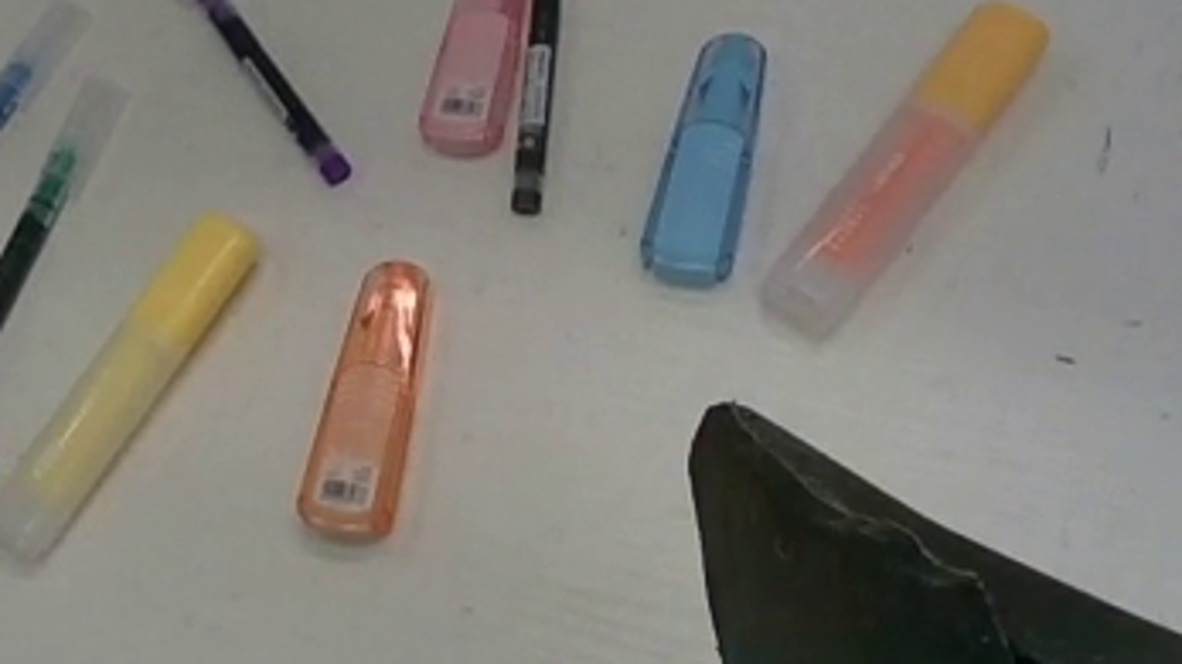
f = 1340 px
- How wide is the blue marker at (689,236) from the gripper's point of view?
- 24 millimeters
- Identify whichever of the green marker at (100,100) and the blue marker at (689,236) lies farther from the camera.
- the green marker
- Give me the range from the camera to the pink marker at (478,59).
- 431 millimeters
